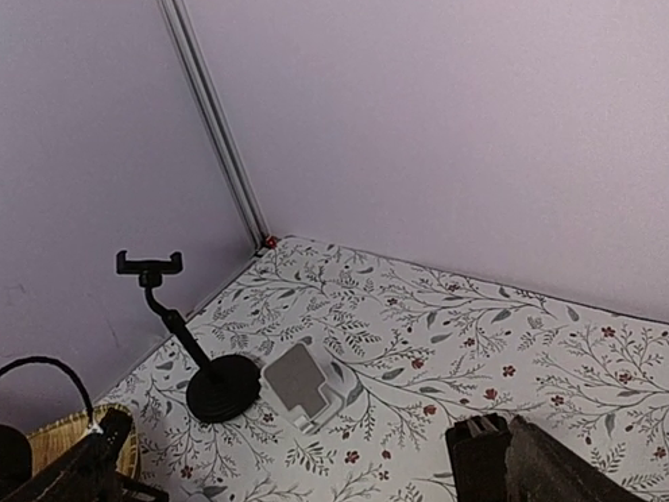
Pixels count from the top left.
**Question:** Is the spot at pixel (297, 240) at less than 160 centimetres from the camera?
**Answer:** yes

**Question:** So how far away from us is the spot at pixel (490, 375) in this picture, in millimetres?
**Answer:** 527 millimetres

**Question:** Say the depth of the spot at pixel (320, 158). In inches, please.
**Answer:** 28.4 inches

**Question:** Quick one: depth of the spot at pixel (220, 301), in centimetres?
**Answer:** 78.3 centimetres

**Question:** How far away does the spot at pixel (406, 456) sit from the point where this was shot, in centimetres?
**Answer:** 47.0 centimetres

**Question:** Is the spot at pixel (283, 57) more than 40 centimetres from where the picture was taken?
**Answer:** yes

